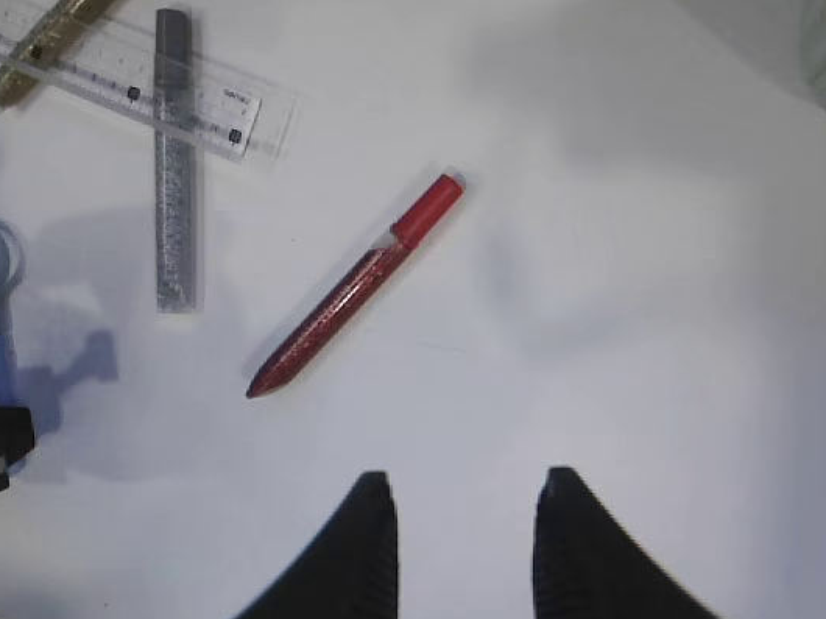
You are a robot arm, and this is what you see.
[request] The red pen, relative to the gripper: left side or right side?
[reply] left
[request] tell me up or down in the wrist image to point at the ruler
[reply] up
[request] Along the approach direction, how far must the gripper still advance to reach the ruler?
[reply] 26.3 cm
